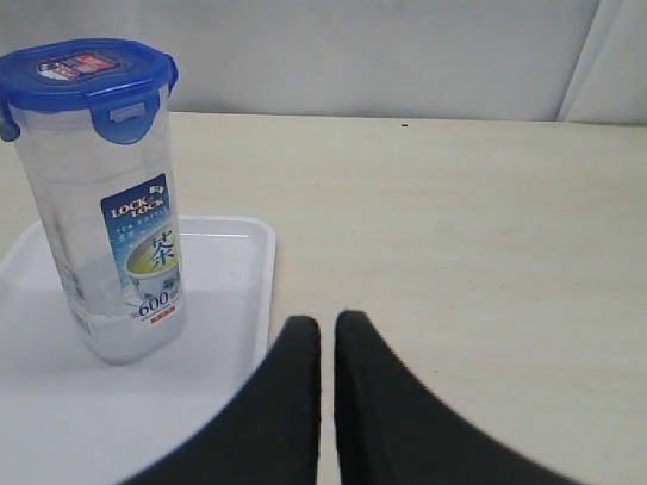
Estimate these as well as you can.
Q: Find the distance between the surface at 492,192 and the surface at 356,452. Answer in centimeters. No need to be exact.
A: 52
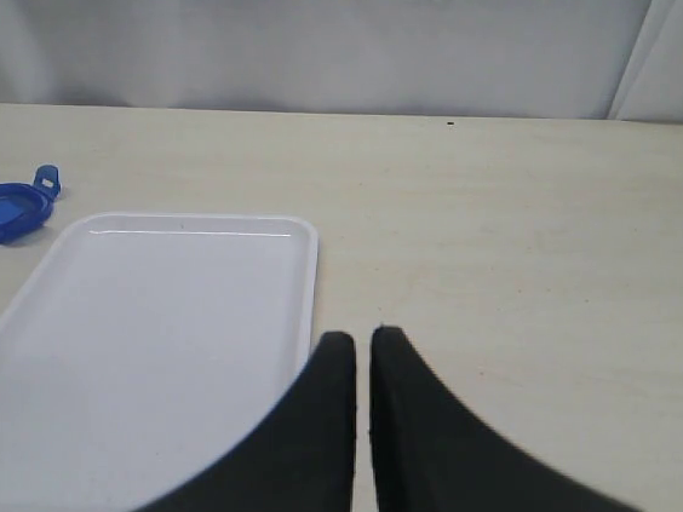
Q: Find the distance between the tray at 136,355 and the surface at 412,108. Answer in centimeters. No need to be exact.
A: 46
